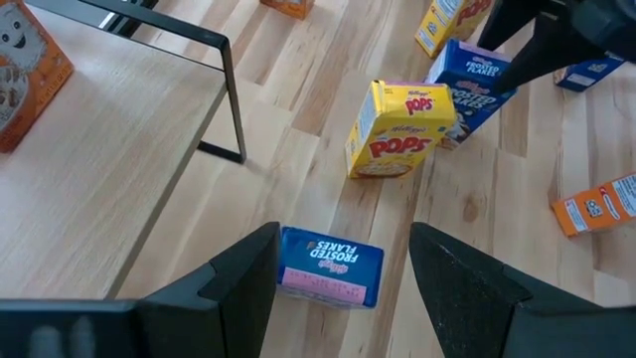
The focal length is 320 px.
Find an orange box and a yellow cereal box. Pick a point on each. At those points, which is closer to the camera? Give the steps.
Orange box: pixel (601, 208), depth ≈ 33.7 cm
Yellow cereal box: pixel (404, 120), depth ≈ 27.6 cm
Comparison: 27.6 < 33.7
Closer: yellow cereal box
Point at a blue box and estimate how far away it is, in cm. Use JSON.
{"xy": [469, 66], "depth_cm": 30.2}
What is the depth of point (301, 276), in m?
0.207
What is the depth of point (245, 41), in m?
0.435
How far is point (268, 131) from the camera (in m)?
0.387
